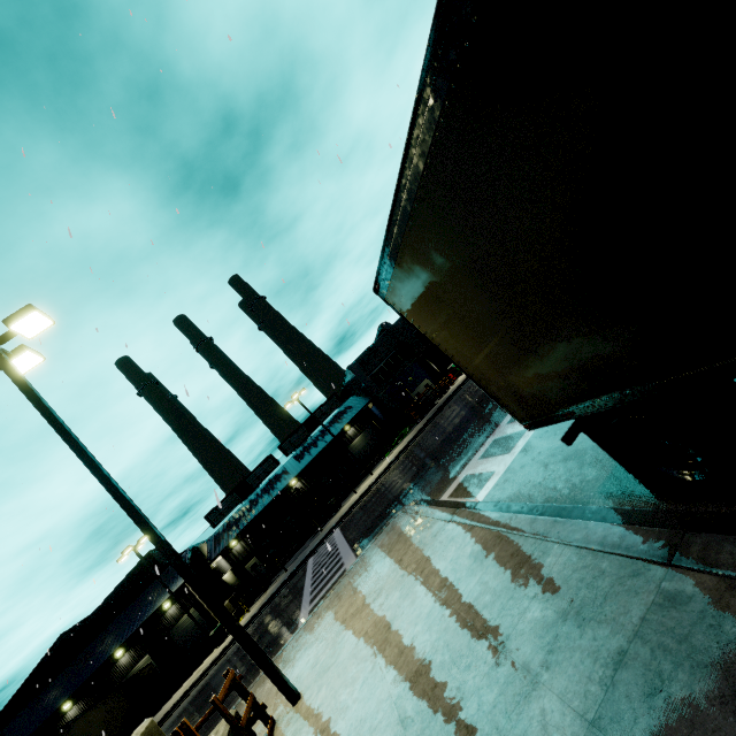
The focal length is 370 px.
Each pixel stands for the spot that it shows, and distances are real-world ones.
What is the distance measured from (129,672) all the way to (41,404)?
3916 cm

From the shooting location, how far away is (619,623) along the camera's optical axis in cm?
281

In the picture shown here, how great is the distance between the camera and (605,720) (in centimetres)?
238

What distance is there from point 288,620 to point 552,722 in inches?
598

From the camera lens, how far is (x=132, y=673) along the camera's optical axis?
33125 mm

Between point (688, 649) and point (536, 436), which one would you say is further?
point (536, 436)

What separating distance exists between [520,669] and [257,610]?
2692cm

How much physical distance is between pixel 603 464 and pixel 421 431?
949 inches

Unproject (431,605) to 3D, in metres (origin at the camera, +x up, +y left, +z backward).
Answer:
(-3.52, -0.95, -5.45)

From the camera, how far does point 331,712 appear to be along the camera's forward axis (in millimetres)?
5430

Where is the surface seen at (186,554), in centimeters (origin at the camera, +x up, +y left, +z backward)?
(-1792, 1736, -3528)

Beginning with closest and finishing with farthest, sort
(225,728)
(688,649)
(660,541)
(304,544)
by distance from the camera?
(688,649), (660,541), (225,728), (304,544)

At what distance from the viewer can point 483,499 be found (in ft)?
25.5

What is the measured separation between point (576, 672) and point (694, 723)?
0.89 m

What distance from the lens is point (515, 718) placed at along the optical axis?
292cm

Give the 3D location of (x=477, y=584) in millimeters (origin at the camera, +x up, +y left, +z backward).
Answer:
(-2865, -1451, -4863)

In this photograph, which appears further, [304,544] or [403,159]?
[304,544]

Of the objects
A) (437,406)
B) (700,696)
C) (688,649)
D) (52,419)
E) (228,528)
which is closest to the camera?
(700,696)

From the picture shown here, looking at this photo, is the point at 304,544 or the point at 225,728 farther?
the point at 304,544

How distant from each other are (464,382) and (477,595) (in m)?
27.3

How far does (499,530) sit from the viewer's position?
5496mm

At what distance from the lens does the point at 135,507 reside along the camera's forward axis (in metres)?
7.45

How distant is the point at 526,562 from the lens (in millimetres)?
4367
